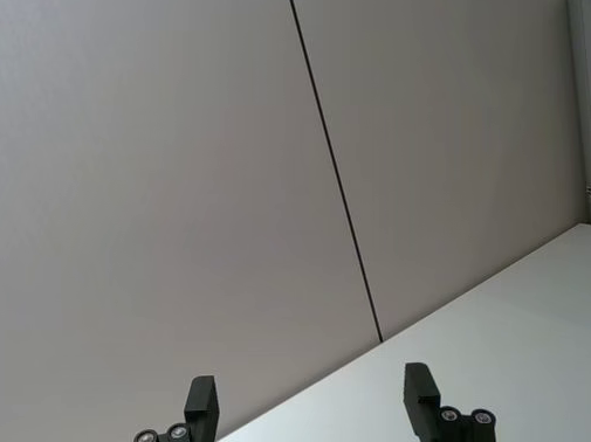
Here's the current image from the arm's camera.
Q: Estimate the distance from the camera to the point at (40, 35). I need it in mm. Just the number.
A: 387
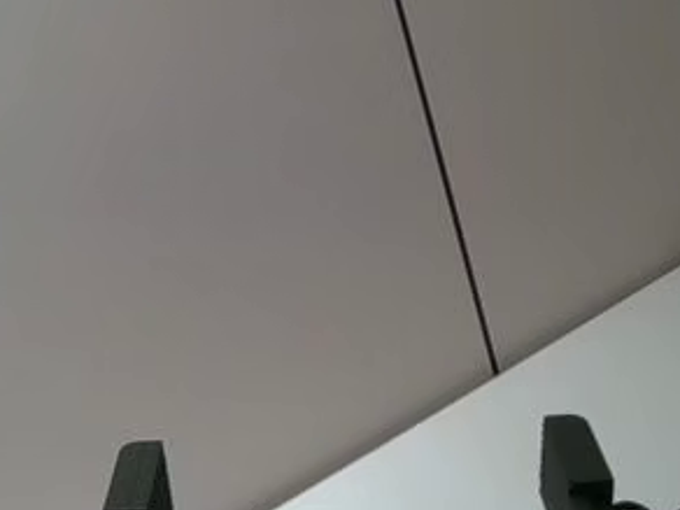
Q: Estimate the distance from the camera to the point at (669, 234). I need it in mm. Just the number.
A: 667
